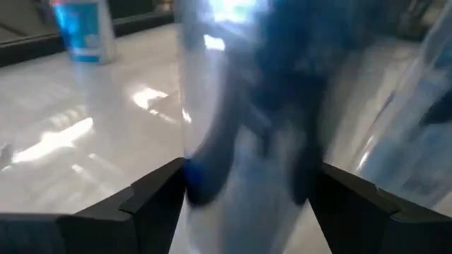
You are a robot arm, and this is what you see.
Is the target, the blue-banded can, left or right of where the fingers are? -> left
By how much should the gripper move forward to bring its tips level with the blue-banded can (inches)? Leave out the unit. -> 6
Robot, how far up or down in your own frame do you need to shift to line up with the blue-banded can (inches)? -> up by 3
